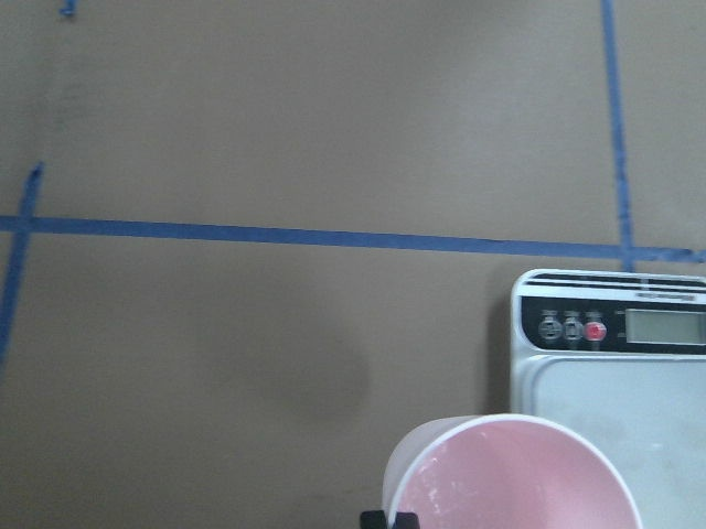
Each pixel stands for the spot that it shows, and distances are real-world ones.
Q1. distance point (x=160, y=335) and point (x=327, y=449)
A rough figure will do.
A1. 12 centimetres

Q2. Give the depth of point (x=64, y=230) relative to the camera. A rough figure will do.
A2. 32 centimetres

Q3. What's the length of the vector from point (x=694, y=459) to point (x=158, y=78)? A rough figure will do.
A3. 42 centimetres

